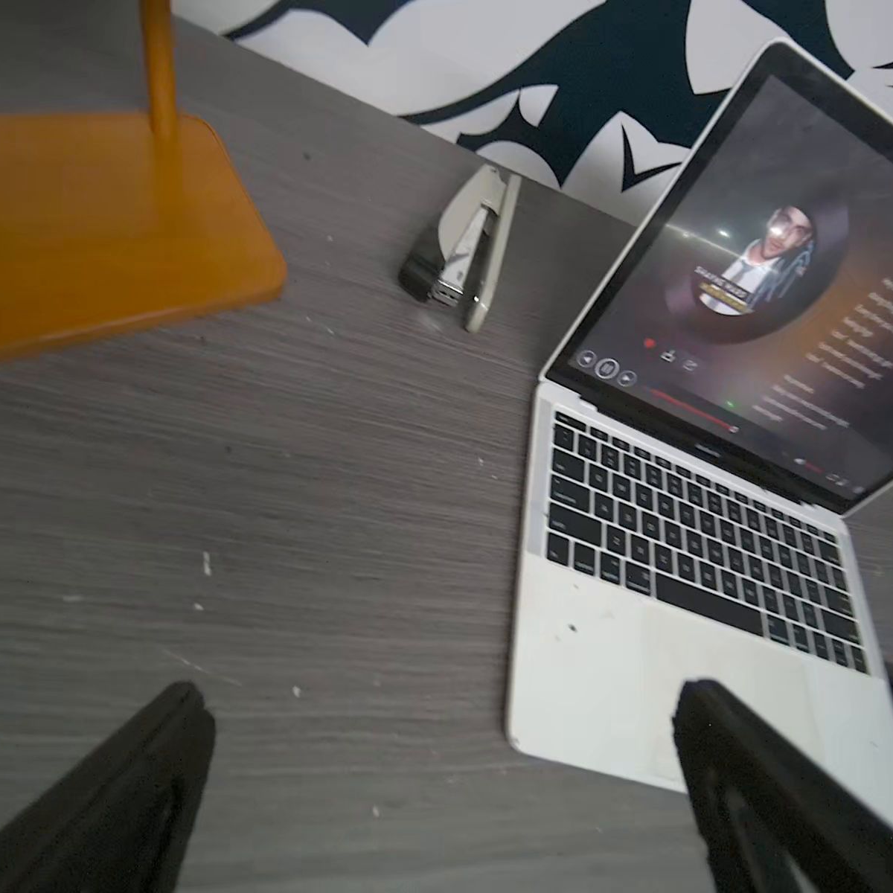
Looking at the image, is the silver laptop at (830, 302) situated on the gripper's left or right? right
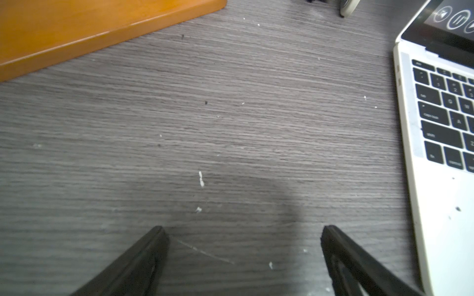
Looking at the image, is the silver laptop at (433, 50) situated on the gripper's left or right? right
